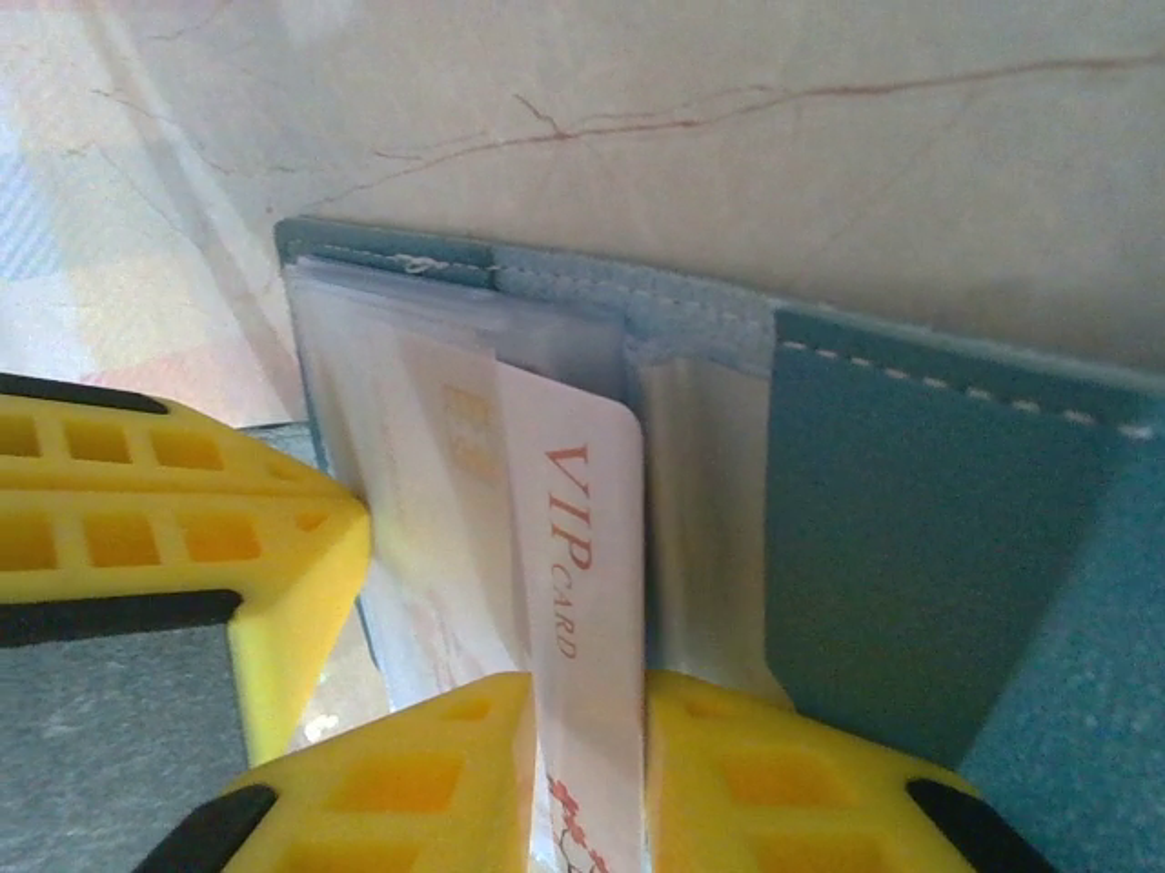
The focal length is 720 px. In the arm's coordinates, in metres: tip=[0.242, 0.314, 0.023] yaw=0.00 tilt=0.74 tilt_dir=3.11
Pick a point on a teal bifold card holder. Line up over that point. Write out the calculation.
Teal bifold card holder: pixel (911, 528)
Going straight down, the gripper lands at: (585, 708)
Error right in the picture ≈ 0.032 m
Error up in the picture ≈ 0.037 m
Picture right, in the arm's axes = (cos(yaw), sin(yaw)) = (cos(0.00), sin(0.00)) = (1.000, 0.000)
Picture up, in the arm's axes = (-sin(yaw), cos(yaw)) = (0.000, 1.000)
Move = error right × picture right + error up × picture up = 0.032 × (1.000, 0.000) + 0.037 × (0.000, 1.000) = (0.032, 0.037) m
Target = tip + move = (0.242, 0.314) + (0.032, 0.037) = (0.274, 0.351) m
Length of the move = √(0.032² + 0.037²) = 0.049 m
Lined up before the move (within 0.02 m)? 0.049 ≥ 0.02, so no
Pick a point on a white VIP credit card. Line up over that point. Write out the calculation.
White VIP credit card: pixel (576, 528)
Going straight down, the gripper lands at: (585, 708)
Error right in the picture ≈ 0.001 m
Error up in the picture ≈ 0.028 m
Picture right, in the arm's axes = (cos(yaw), sin(yaw)) = (cos(0.00), sin(0.00)) = (1.000, 0.000)
Picture up, in the arm's axes = (-sin(yaw), cos(yaw)) = (0.000, 1.000)
Move = error right × picture right + error up × picture up = 0.001 × (1.000, 0.000) + 0.028 × (0.000, 1.000) = (0.001, 0.028) m
Target = tip + move = (0.242, 0.314) + (0.001, 0.028) = (0.243, 0.342) m
Length of the move = √(0.001² + 0.028²) = 0.028 m
Lined up before the move (within 0.02 m)? 0.028 ≥ 0.02, so no
